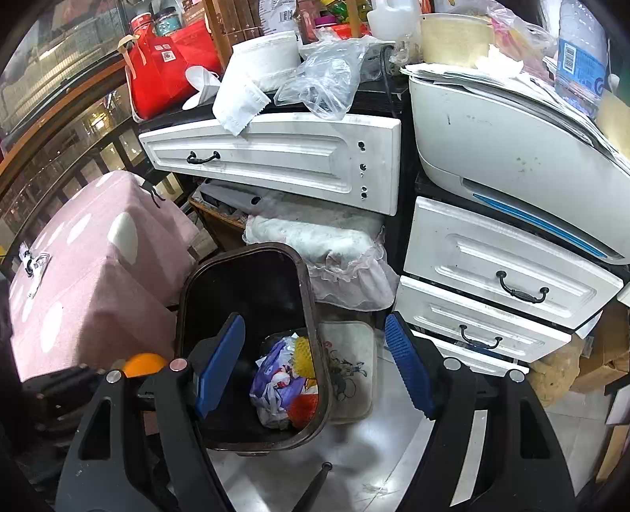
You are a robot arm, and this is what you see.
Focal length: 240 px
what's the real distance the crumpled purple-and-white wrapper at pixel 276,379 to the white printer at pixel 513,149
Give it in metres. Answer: 0.521 m
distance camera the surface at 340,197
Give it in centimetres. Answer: 36.1 cm
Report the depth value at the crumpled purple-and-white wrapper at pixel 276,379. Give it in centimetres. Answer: 44.2 cm
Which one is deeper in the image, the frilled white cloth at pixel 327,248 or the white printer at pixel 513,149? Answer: The frilled white cloth
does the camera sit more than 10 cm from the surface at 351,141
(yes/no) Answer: Yes
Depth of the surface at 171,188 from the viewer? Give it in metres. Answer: 1.137 m
